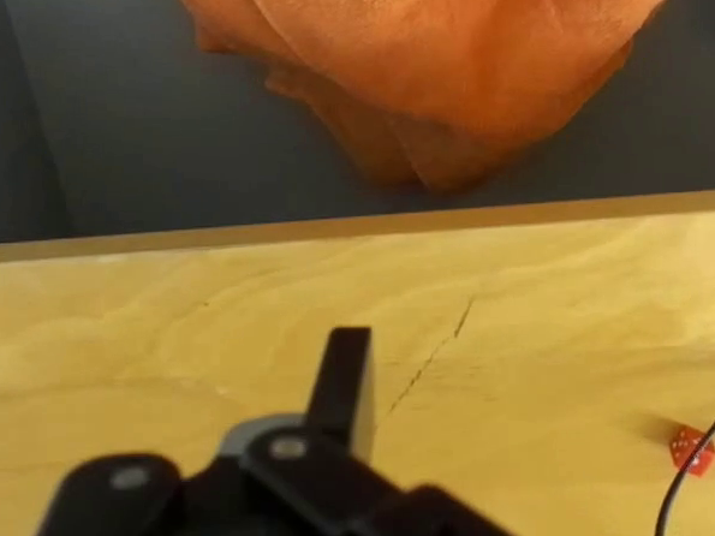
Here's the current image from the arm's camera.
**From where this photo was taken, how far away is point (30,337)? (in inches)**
16.9 in.

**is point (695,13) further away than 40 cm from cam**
Yes.

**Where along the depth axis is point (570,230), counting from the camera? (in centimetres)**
36.7 cm.

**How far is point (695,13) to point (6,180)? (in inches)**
17.6 in.

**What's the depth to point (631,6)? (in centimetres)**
39.3 cm.

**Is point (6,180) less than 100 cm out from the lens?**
Yes.

